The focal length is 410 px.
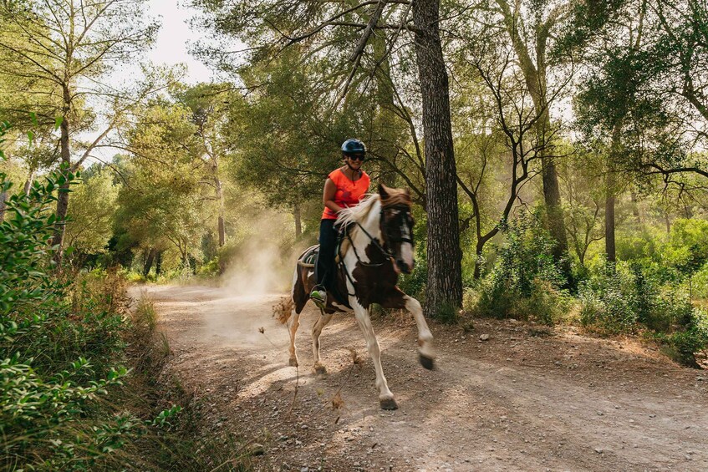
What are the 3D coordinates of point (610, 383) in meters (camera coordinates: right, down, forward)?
(4.00, 2.30, 6.31)

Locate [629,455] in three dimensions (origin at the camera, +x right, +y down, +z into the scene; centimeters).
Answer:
(287, 229, 422)

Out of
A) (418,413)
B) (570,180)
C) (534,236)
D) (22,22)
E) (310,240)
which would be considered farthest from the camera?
(570,180)

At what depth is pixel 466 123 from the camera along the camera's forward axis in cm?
1571

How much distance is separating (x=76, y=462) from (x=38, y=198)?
2137mm

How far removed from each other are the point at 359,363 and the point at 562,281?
6545 mm

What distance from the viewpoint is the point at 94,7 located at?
15.9m

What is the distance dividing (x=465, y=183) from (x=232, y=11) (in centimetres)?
1190

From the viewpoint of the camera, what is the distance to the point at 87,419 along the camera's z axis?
156 inches

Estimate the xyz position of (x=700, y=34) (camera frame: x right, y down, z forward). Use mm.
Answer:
(7093, -4129, 8305)

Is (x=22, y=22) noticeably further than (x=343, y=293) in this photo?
Yes

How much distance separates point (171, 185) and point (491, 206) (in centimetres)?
2448

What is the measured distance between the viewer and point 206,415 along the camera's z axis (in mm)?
6008

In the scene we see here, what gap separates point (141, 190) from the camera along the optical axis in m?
22.3

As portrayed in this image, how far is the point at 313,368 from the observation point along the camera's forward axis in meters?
7.34

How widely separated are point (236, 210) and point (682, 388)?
32.2m

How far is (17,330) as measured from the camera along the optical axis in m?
3.07

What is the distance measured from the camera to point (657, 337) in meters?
8.00

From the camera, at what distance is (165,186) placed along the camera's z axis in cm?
3391

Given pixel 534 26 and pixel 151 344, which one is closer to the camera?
pixel 151 344

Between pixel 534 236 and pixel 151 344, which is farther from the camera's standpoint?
pixel 534 236

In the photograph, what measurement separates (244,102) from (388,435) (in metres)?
12.9

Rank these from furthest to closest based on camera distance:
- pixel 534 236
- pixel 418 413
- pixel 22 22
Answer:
pixel 22 22
pixel 534 236
pixel 418 413
